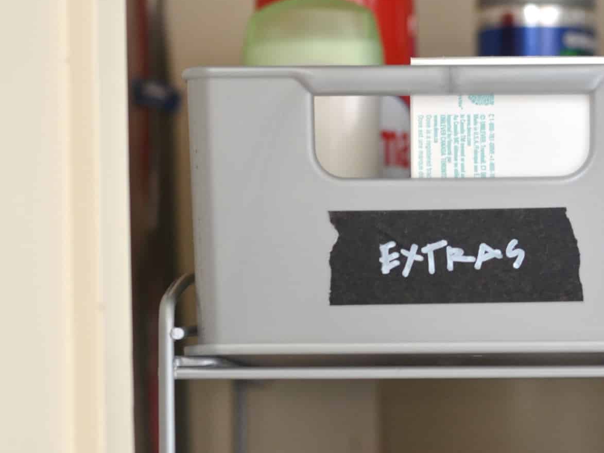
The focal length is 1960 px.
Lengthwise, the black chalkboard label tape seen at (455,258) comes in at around 0.102 metres.
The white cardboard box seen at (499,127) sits 0.812 metres from the camera.
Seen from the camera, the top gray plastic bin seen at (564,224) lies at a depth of 0.811 metres.
